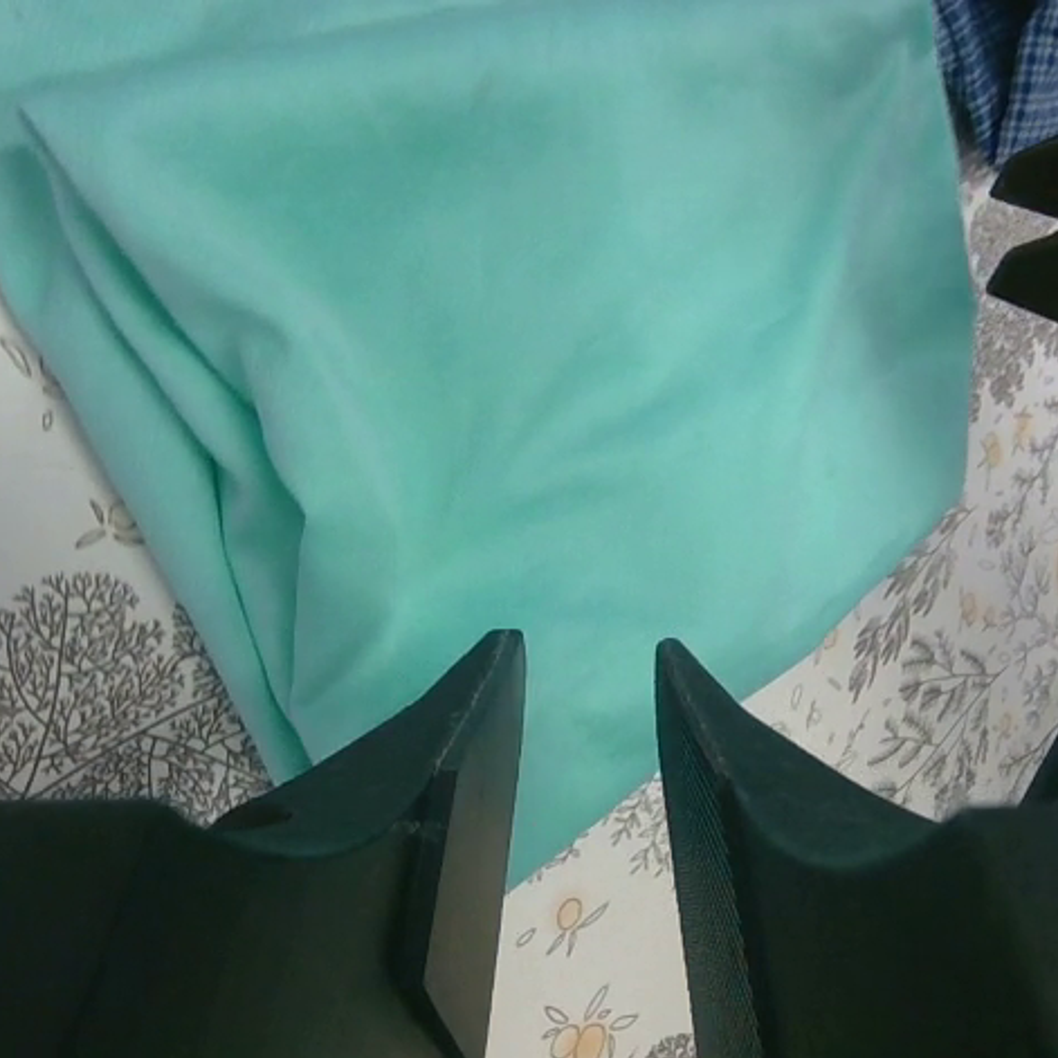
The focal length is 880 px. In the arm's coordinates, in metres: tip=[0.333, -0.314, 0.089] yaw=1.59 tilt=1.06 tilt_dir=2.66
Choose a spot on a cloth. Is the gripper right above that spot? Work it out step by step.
Cloth: pixel (546, 320)
Where the gripper would land: (437, 631)
Gap right in the image ~ 0.020 m
Gap up in the image ~ 0.067 m
Image right, in the arm's axes = (cos(yaw), sin(yaw)) = (cos(1.59), sin(1.59)) = (-0.019, 1.000)
Image up, in the arm's axes = (-sin(yaw), cos(yaw)) = (-1.000, -0.019)
Move = gap right * image right + gap up * image up = 0.020 * (-0.019, 1.000) + 0.067 * (-1.000, -0.019) = (-0.067, 0.019) m
New position = tip + move = (0.333, -0.314) + (-0.067, 0.019) = (0.266, -0.295) m
Distance to move = sqrt((-0.067)**2 + 0.019**2) = 0.070 m
Lined up (within 0.02 m)? 0.070 >= 0.02, so no
